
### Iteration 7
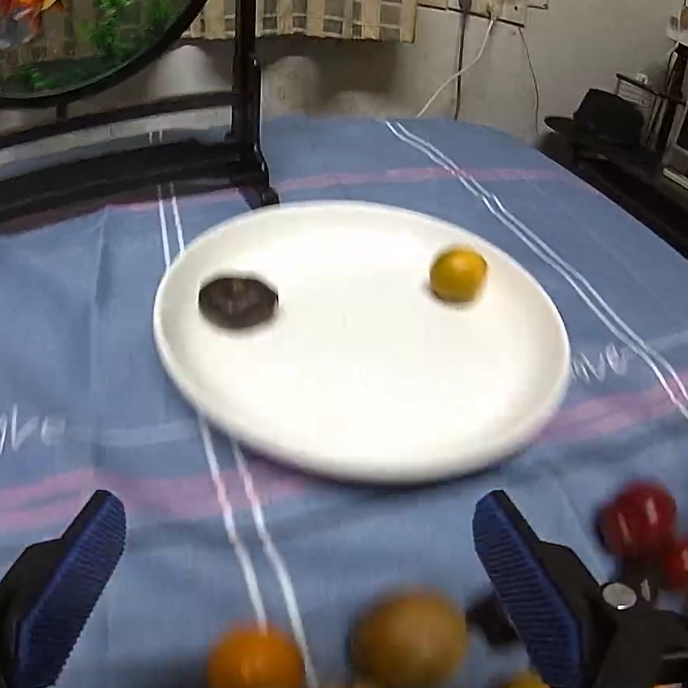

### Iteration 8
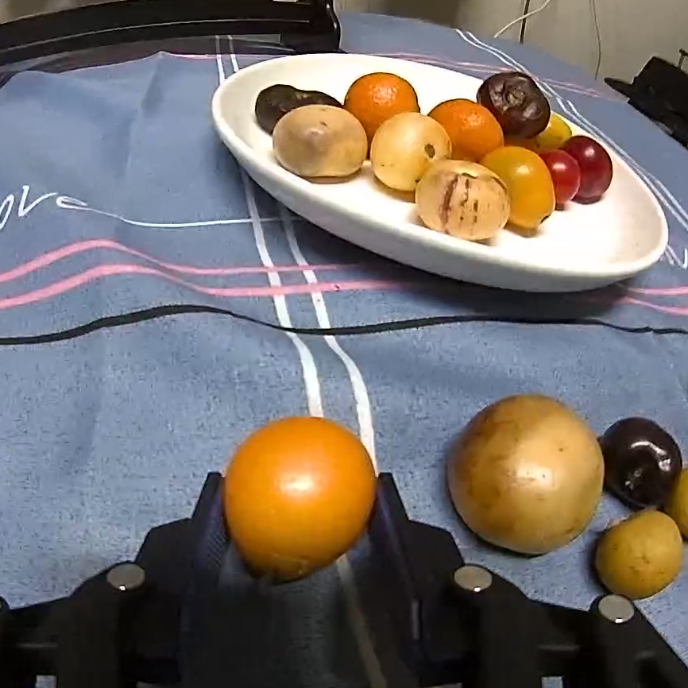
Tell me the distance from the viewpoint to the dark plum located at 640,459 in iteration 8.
The dark plum located at 640,459 in iteration 8 sits about 123 mm away.
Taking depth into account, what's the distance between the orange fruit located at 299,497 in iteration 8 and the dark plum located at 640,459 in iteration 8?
About 109 mm, straight-line.
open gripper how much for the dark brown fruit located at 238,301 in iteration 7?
Just about 48 mm.
